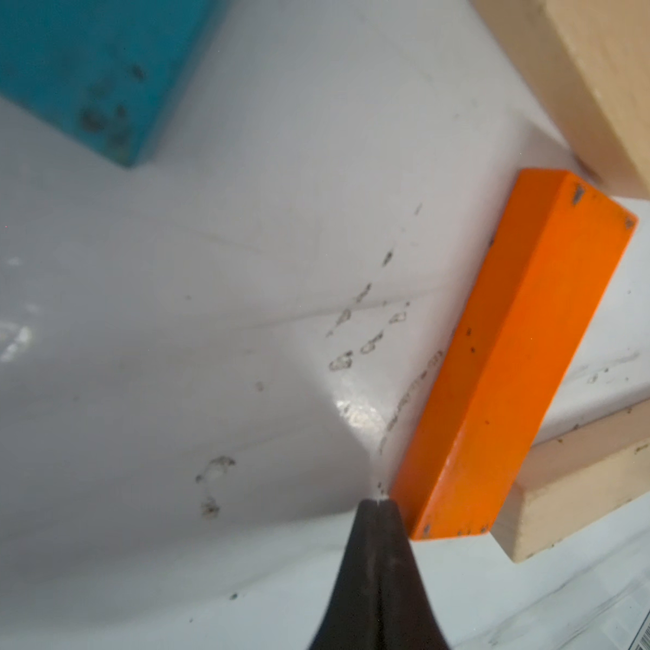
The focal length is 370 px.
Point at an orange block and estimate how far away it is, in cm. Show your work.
Location: (564, 231)
Endpoints: (436, 537), (584, 182)
Span in pixels = √((584 − 436)² + (537 − 182)²) = 385 px
Real span ≈ 8.7 cm
Depth = focal length × real span / span in pixels = 370 × 8.7 / 385 = 8.4 cm
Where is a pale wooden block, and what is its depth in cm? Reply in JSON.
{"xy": [600, 466], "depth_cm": 11.7}
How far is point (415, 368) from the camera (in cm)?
9.2
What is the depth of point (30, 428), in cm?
6.2
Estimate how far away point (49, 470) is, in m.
0.07
